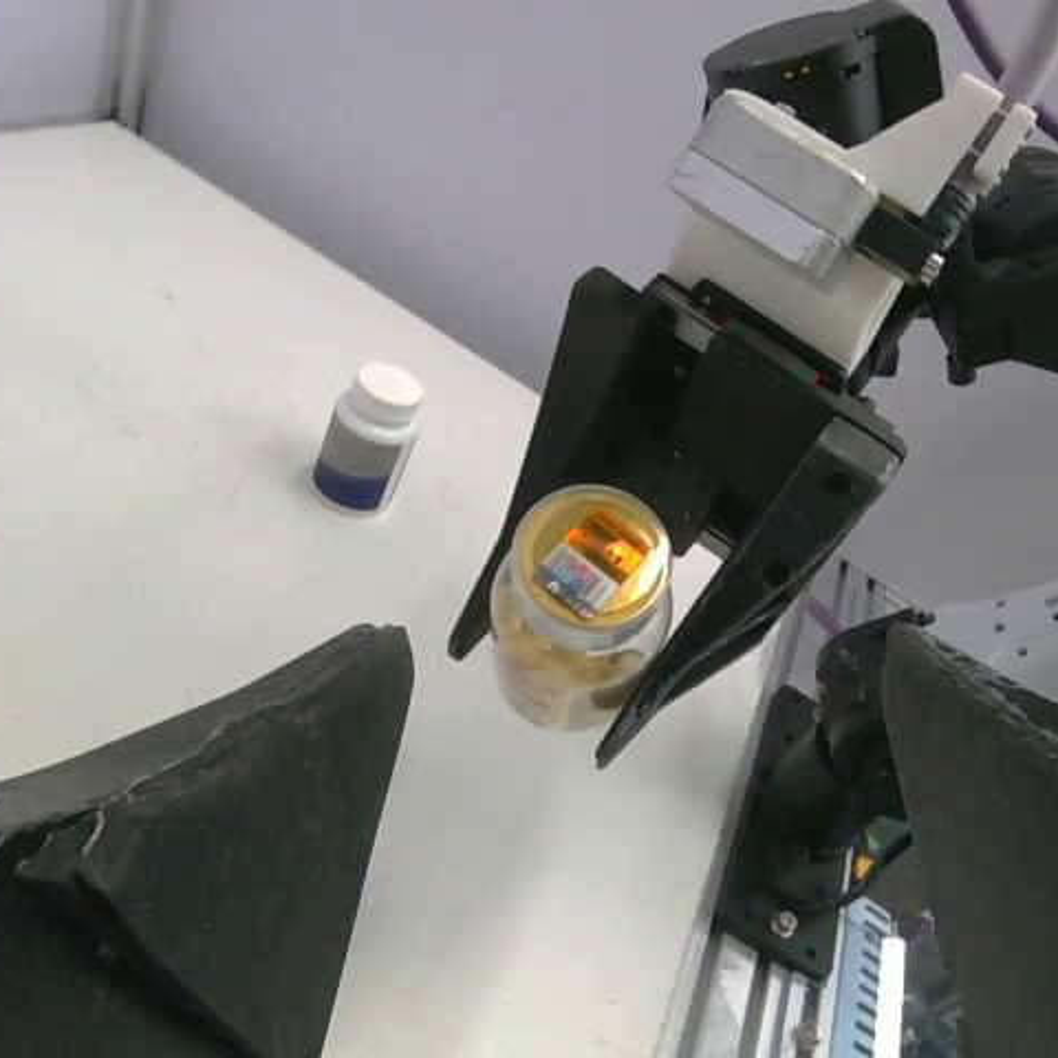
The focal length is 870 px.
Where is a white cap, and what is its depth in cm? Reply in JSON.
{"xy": [386, 395], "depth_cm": 49.1}
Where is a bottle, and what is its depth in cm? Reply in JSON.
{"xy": [583, 605], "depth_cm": 20.5}
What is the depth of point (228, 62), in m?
0.718
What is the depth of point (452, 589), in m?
0.529
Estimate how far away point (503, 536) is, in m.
0.258
